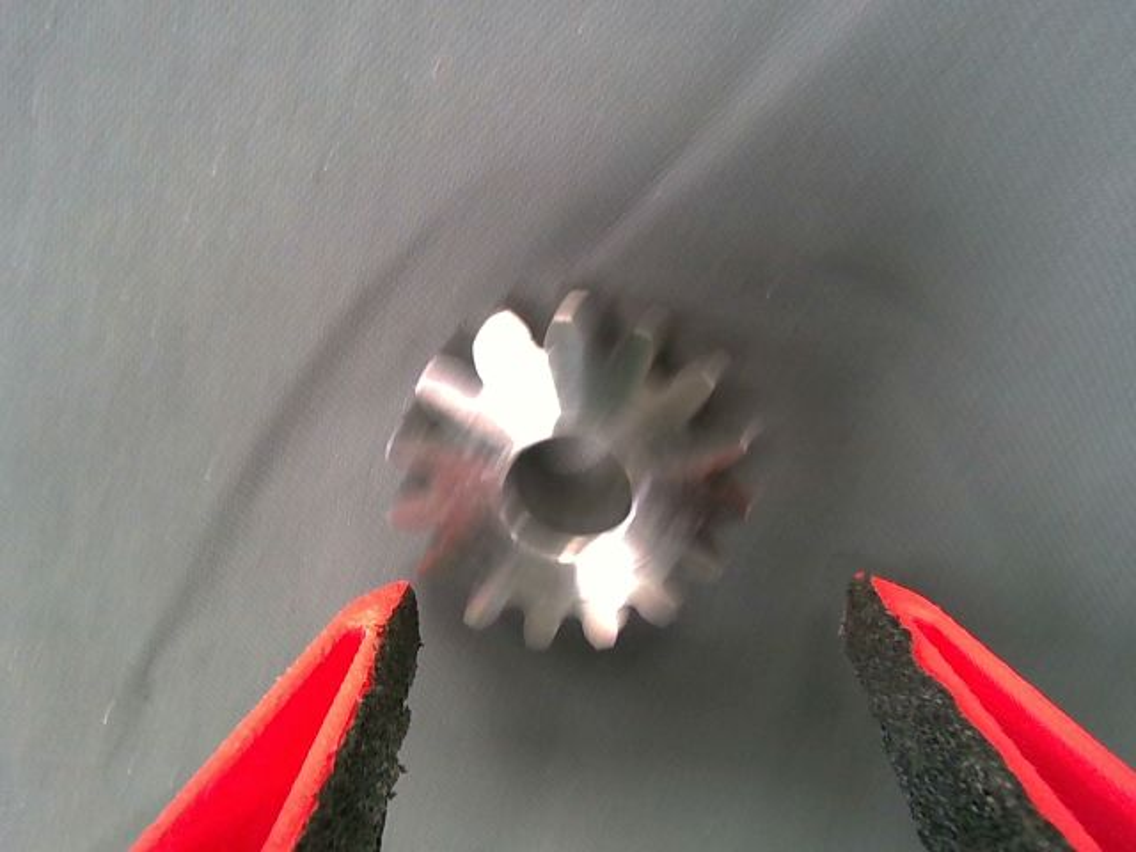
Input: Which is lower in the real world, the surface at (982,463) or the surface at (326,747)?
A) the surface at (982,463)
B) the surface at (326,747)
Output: A
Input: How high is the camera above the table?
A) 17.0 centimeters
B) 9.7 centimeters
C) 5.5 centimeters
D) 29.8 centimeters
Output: B
